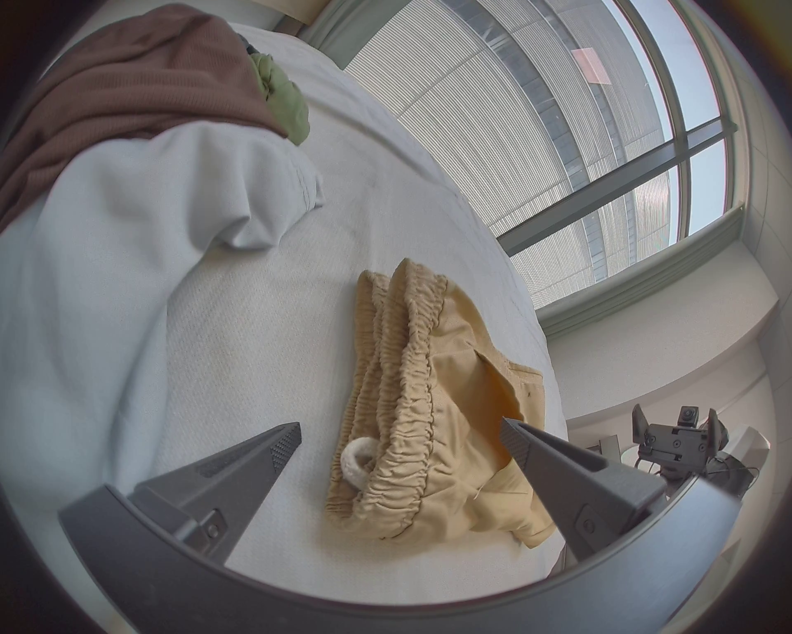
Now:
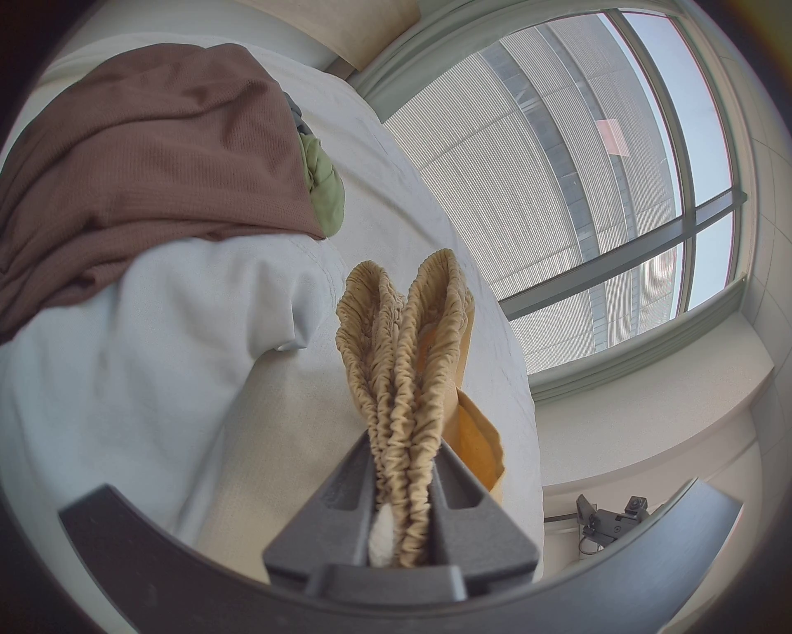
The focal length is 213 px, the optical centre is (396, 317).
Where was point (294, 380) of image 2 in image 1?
[264, 287]
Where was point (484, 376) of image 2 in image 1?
[494, 303]
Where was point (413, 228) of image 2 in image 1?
[393, 153]
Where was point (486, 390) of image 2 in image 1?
[500, 317]
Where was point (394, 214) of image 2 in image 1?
[368, 138]
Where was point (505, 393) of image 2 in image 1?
[518, 324]
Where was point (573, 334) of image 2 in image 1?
[574, 266]
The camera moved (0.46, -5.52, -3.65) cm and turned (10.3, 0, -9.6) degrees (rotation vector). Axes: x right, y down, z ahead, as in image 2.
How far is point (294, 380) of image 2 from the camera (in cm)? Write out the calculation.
Same point in image 1: (264, 287)
Lens distortion: too large to triangulate
Estimated depth ≈ 14.4 cm
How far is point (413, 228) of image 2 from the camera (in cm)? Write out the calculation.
Same point in image 1: (393, 153)
Lens distortion: too large to triangulate
Estimated depth ≈ 45.1 cm
